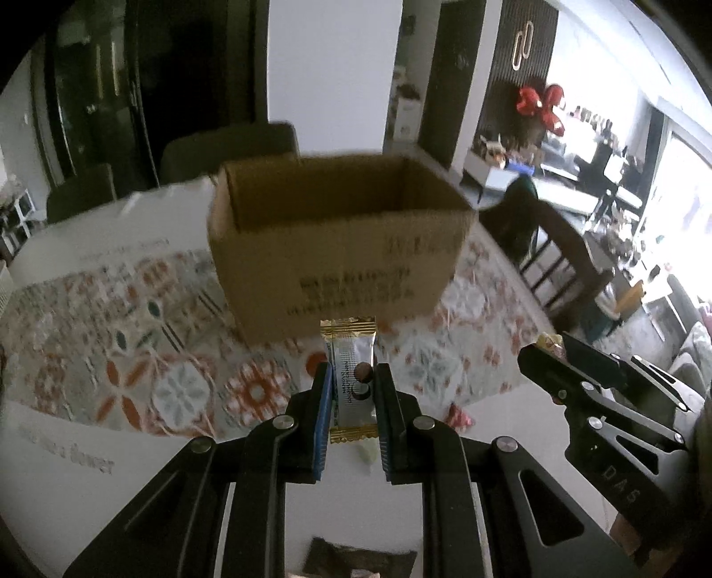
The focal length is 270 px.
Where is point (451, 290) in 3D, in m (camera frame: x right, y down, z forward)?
(0.137, -0.017, 0.364)

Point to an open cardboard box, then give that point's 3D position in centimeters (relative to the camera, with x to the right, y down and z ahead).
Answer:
(338, 254), at (-1.1, -3.7, 20.9)

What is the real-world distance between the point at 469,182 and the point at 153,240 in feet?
8.20

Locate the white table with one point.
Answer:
[66, 479]

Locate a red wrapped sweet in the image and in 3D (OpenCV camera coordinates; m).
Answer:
(461, 417), at (0.103, 0.110, 0.230)

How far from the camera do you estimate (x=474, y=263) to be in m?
0.41

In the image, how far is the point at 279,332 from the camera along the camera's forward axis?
27.1 centimetres

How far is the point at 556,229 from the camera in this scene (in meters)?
0.46

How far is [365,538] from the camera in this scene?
16.9cm

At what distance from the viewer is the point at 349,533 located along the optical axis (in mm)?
171

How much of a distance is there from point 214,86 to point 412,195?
1407 mm

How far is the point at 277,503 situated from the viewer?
4.8 cm

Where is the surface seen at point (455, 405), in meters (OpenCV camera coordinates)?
(0.102, 0.103, 0.247)

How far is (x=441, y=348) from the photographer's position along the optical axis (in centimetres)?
30.1

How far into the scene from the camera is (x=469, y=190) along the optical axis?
2176 millimetres

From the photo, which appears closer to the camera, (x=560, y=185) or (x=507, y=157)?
(x=507, y=157)

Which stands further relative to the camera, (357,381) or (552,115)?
(552,115)

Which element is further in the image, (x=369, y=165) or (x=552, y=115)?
(x=552, y=115)

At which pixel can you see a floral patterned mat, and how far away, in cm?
(134, 338), 26.7 cm

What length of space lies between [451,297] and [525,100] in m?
2.48

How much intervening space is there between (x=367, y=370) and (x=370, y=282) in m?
0.14

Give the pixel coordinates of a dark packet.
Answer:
(356, 558)
